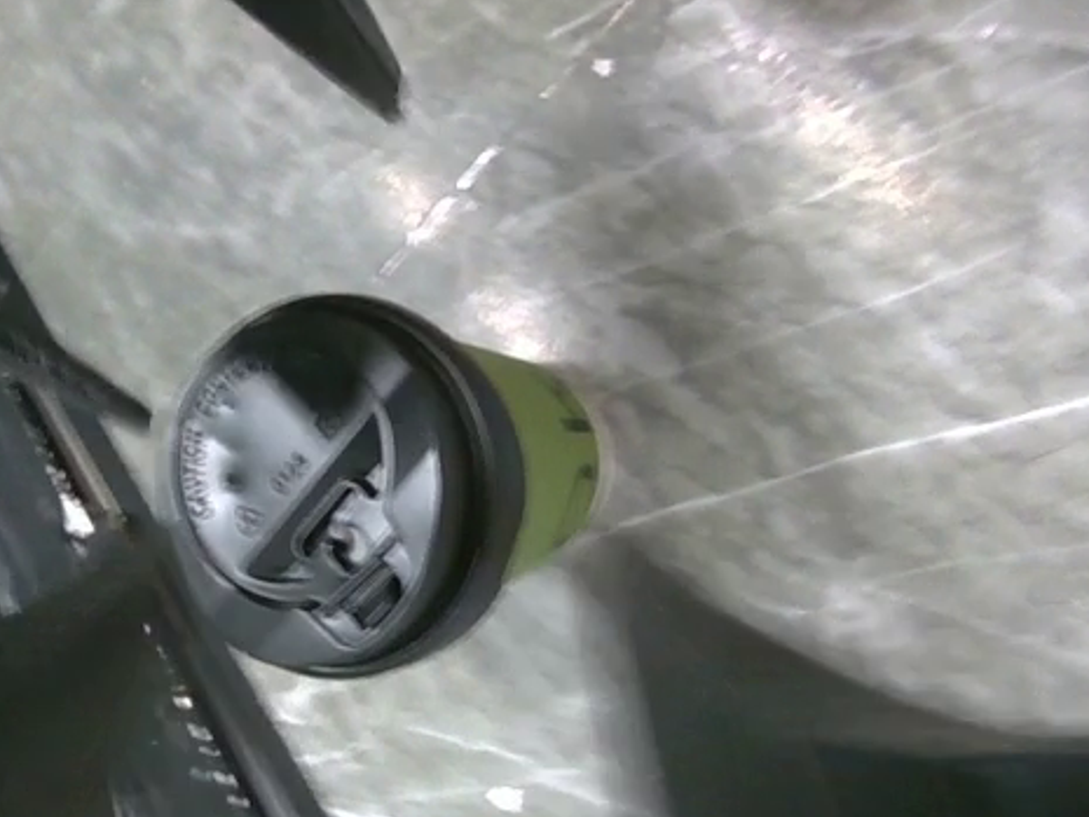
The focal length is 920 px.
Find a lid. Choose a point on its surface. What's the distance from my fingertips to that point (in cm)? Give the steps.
Where the fingertips would meet: at (387, 544), depth ≈ 14.9 cm
Lid: at (322, 460), depth ≈ 20.0 cm
Ahead = object depth - fingertip depth = 20.0 - 14.9 = 5.1 cm
Right of the fingertips ≈ -1.6 cm
Down from the fingertips ≈ -1.2 cm
Distance = sqrt(ahead^2 + right^2 + down^2) = sqrt(5.1^2 + (-1.6)^2 + (-1.2)^2) = 5.5 cm
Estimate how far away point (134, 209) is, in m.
0.404
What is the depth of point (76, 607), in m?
0.106
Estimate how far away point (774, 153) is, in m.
0.265
